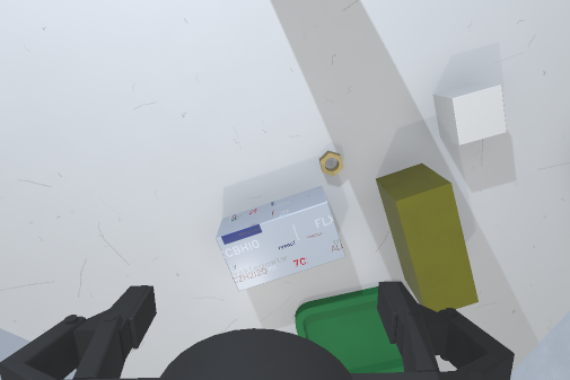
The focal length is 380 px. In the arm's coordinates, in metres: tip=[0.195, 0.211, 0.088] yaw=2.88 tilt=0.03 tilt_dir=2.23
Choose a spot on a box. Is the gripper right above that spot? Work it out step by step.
Box: at (279, 238)
Going straight down, the gripper lands at: (271, 182)
Error right in the image ≈ 0.006 m
Error up in the image ≈ -0.035 m
Image right, in the arm's axes = (cos(yaw), sin(yaw)) = (cos(2.88), sin(2.88)) = (-0.966, 0.259)
Image up, in the arm's axes = (-sin(yaw), cos(yaw)) = (-0.259, -0.966)
Move = error right × image right + error up × image up = 0.006 × (-0.966, 0.259) + (-0.035) × (-0.259, -0.966) = (0.003, 0.035) m
Goal = tip + move = (0.195, 0.211) + (0.003, 0.035) = (0.198, 0.246) m
Length of the move = √(0.003² + 0.035²) = 0.035 m
Lined up (within 0.02 m)? 0.035 ≥ 0.02, so no
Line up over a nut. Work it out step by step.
Nut: at (335, 168)
Going straight down, the gripper lands at: (271, 182)
Error right in the image ≈ 0.059 m
Error up in the image ≈ 0.015 m
Image right, in the arm's axes = (cos(yaw), sin(yaw)) = (cos(2.88), sin(2.88)) = (-0.966, 0.259)
Image up, in the arm's axes = (-sin(yaw), cos(yaw)) = (-0.259, -0.966)
Move = error right × image right + error up × image up = 0.059 × (-0.966, 0.259) + 0.015 × (-0.259, -0.966) = (-0.061, 0.001) m
Goal = tip + move = (0.195, 0.211) + (-0.061, 0.001) = (0.134, 0.212) m
Length of the move = √((-0.061)² + 0.001²) = 0.061 m
Already lined up (within 0.02 m)? 0.061 ≥ 0.02, so no
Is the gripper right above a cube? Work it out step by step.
Cube: at (471, 113)
Going straight down, the gripper lands at: (271, 182)
Error right in the image ≈ 0.162 m
Error up in the image ≈ 0.067 m
Image right, in the arm's axes = (cos(yaw), sin(yaw)) = (cos(2.88), sin(2.88)) = (-0.966, 0.259)
Image up, in the arm's axes = (-sin(yaw), cos(yaw)) = (-0.259, -0.966)
Move = error right × image right + error up × image up = 0.162 × (-0.966, 0.259) + 0.067 × (-0.259, -0.966) = (-0.174, -0.023) m
Goal = tip + move = (0.195, 0.211) + (-0.174, -0.023) = (0.021, 0.188) m
Length of the move = √((-0.174)² + (-0.023)²) = 0.176 m
Lined up (within 0.02 m)? 0.176 ≥ 0.02, so no
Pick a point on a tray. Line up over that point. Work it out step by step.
Tray: at (350, 332)
Going straight down, the gripper lands at: (271, 182)
Error right in the image ≈ 0.079 m
Error up in the image ≈ -0.165 m
Image right, in the arm's axes = (cos(yaw), sin(yaw)) = (cos(2.88), sin(2.88)) = (-0.966, 0.259)
Image up, in the arm's axes = (-sin(yaw), cos(yaw)) = (-0.259, -0.966)
Move = error right × image right + error up × image up = 0.079 × (-0.966, 0.259) + (-0.165) × (-0.259, -0.966) = (-0.034, 0.180) m
Goal = tip + move = (0.195, 0.211) + (-0.034, 0.180) = (0.161, 0.391) m
Length of the move = √((-0.034)² + 0.180²) = 0.183 m
Already lined up (within 0.02 m)? 0.183 ≥ 0.02, so no
